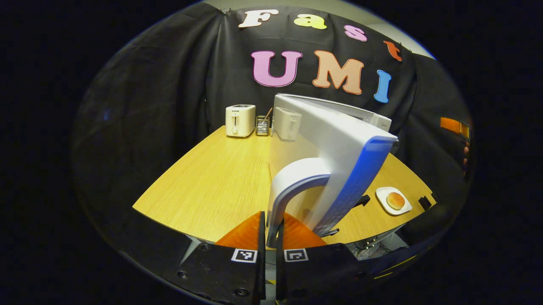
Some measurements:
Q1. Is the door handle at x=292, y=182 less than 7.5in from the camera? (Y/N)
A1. Y

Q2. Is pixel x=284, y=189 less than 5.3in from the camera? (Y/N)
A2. Y

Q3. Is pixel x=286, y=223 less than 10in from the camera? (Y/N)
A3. Y

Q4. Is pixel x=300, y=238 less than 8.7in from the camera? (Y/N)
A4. Y

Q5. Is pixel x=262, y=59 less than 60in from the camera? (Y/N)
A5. Y

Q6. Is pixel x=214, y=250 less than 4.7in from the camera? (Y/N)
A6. Y

